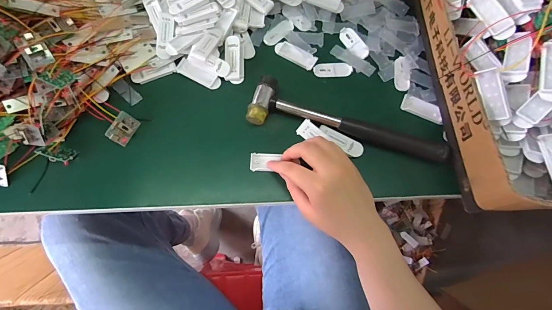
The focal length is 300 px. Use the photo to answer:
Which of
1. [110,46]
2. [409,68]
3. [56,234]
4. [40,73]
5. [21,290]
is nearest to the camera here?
[40,73]

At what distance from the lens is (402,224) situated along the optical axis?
40.33 inches

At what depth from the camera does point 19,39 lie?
32.0 centimetres

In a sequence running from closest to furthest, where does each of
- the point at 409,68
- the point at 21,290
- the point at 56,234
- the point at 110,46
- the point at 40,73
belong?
the point at 40,73
the point at 110,46
the point at 409,68
the point at 56,234
the point at 21,290

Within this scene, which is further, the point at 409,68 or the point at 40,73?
the point at 409,68

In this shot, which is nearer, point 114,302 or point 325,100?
point 325,100

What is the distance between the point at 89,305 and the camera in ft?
1.453

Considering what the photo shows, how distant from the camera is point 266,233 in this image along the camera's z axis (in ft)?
1.628

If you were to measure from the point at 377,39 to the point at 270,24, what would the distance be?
14.4 cm

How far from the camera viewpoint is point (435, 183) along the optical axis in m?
0.368

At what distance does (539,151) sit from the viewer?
0.310 meters

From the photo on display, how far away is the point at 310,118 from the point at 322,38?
0.124m

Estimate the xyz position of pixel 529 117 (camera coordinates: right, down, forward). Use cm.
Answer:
(23.9, -3.5, 30.1)

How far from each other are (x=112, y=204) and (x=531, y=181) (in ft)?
1.494

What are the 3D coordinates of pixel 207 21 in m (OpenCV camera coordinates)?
(-0.089, -0.172, 0.385)

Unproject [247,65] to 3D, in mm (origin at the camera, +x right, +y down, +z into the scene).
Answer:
(-38, -119, 398)

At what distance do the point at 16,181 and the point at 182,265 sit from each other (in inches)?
11.61

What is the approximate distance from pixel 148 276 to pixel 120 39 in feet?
1.174

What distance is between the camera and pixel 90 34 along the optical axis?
36.0cm

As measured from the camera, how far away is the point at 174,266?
521 millimetres

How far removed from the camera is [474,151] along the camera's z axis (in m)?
0.322

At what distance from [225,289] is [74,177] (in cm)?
36.8

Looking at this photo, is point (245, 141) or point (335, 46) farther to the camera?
point (335, 46)
